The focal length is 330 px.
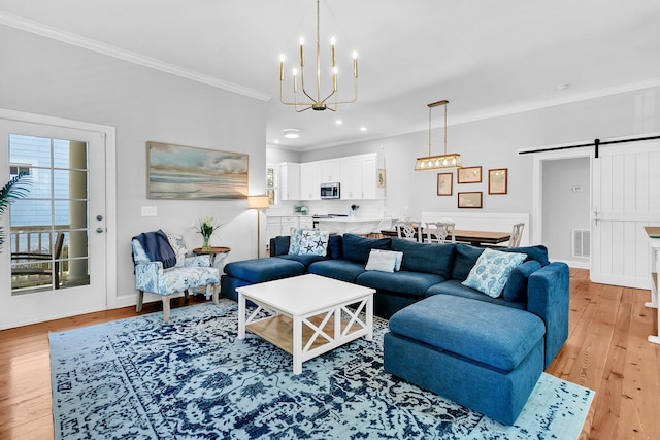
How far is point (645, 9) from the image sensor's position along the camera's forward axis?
2887mm

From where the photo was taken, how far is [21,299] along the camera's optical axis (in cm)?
326

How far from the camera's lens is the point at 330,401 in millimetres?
2010

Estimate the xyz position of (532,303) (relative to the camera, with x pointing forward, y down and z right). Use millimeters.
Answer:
(2410, 602, 1460)

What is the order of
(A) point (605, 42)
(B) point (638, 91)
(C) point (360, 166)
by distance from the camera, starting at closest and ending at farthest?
1. (A) point (605, 42)
2. (B) point (638, 91)
3. (C) point (360, 166)

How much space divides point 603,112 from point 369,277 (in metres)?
4.39

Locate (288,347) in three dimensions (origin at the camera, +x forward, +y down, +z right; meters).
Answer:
(2.46, 0.94, -0.31)

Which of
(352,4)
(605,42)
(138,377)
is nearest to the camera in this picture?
(138,377)

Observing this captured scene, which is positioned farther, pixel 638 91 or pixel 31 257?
pixel 638 91

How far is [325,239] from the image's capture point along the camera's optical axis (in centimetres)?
472

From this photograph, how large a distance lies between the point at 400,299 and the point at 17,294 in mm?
3735

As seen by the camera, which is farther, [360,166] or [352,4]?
[360,166]

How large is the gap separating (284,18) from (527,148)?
457 cm

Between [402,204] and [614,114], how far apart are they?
3757mm

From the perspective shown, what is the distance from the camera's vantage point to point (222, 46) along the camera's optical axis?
3.60 meters

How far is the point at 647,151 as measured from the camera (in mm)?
4527

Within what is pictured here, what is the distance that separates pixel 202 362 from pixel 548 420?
7.42 feet

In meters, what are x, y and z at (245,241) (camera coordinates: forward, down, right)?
(5.08, 0.33, -1.28)

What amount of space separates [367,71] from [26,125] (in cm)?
371

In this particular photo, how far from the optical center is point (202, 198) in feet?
14.9

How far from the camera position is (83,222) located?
362 centimetres

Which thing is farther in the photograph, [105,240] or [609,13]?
[105,240]

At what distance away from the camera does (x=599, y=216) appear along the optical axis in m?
4.94
